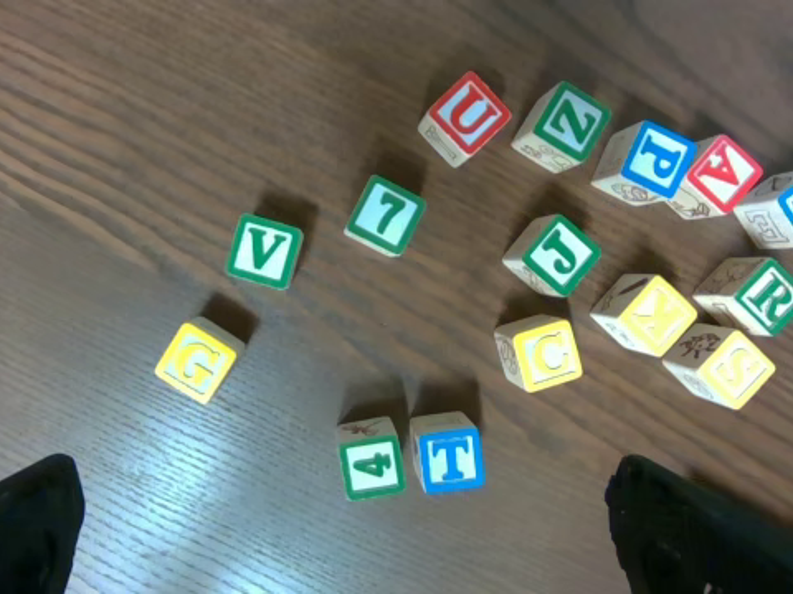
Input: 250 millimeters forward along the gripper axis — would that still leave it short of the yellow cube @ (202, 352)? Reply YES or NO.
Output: NO
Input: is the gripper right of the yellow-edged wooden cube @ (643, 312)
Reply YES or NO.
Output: NO
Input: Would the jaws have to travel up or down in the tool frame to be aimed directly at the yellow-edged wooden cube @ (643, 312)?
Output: down
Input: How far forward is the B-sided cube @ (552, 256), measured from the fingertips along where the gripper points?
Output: roughly 172 millimeters
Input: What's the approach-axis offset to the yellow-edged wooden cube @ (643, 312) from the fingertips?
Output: roughly 163 millimeters
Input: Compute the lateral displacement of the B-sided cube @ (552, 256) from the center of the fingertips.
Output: 103 millimeters to the right
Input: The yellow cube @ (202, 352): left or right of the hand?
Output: left
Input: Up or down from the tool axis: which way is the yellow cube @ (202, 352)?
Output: down
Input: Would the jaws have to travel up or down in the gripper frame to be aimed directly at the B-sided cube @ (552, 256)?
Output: down
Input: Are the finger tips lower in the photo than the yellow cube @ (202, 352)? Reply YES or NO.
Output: YES
